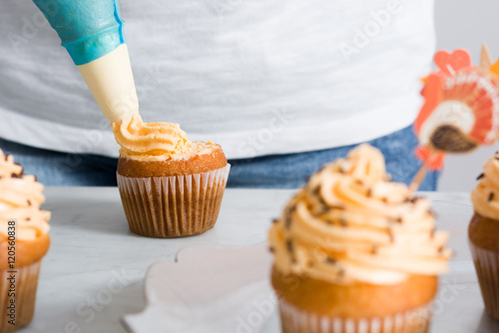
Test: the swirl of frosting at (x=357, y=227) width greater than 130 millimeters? no
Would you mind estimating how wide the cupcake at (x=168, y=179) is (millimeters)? Looks like 66 millimeters.
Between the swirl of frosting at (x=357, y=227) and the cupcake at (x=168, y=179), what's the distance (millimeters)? The distance is about 179 millimeters.
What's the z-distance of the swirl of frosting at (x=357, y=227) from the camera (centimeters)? Maybe 34.1 centimeters.
